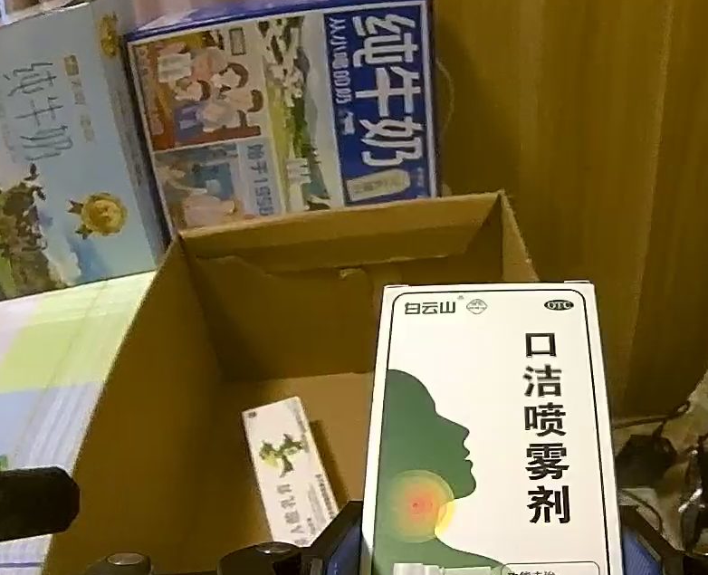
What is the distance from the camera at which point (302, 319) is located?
1.540 feet

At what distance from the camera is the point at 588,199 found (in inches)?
30.78

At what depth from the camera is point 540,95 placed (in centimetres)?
70.8

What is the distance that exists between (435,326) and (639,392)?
91.9 cm

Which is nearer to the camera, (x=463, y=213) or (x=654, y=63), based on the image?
(x=463, y=213)

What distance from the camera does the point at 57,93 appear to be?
55.8cm

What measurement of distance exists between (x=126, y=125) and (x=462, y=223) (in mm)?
353

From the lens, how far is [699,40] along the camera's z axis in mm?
673

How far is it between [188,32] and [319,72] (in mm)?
128

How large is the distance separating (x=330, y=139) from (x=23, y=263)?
34.1 cm

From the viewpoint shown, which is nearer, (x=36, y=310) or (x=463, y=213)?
(x=463, y=213)

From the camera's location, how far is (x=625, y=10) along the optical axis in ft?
2.154

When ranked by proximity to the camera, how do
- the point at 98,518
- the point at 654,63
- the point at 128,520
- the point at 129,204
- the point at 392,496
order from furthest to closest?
the point at 654,63, the point at 129,204, the point at 128,520, the point at 98,518, the point at 392,496

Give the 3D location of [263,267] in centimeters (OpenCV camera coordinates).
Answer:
(-6.0, -1.4, 44.7)

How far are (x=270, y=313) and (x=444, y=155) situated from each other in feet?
1.179

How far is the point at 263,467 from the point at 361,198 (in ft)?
1.091

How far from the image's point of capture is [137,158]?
623mm

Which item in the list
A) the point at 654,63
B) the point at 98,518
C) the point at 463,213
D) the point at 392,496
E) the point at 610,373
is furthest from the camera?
the point at 610,373

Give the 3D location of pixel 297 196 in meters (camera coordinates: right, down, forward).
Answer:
(-0.057, -0.089, 0.660)

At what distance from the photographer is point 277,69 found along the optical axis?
23.33 inches

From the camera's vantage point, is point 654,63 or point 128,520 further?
point 654,63

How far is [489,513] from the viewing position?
4.76 inches

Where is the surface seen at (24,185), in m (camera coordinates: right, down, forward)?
(-0.325, -0.104, 0.604)
